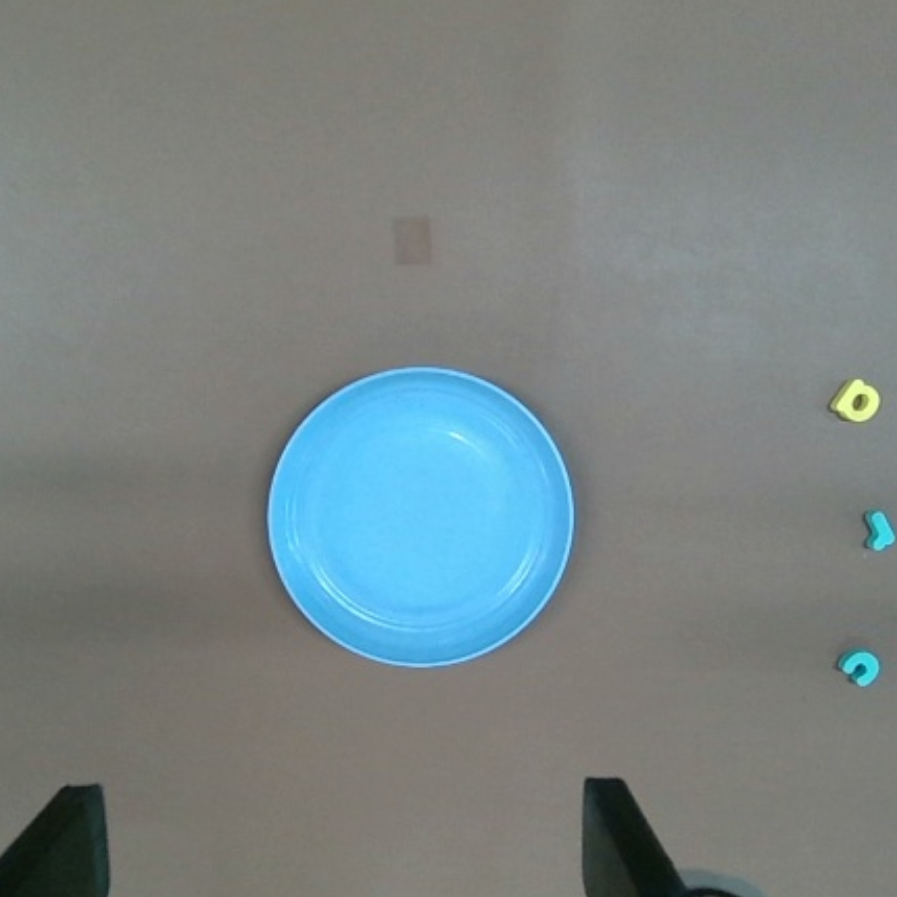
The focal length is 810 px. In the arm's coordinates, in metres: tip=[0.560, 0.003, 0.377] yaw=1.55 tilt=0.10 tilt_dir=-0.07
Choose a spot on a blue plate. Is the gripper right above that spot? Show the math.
Blue plate: pixel (420, 497)
Where the gripper would land: (388, 483)
Error right in the picture ≈ 0.021 m
Error up in the picture ≈ -0.010 m
Picture right, in the arm's axes = (cos(yaw), sin(yaw)) = (cos(1.55), sin(1.55)) = (0.021, 1.000)
Picture up, in the arm's axes = (-sin(yaw), cos(yaw)) = (-1.000, 0.021)
Move = error right × picture right + error up × picture up = 0.021 × (0.021, 1.000) + (-0.010) × (-1.000, 0.021) = (0.010, 0.021) m
Target = tip + move = (0.560, 0.003) + (0.010, 0.021) = (0.570, 0.024) m
Length of the move = √(0.010² + 0.021²) = 0.023 m
Lined up (within 0.02 m)? 0.023 ≥ 0.02, so no
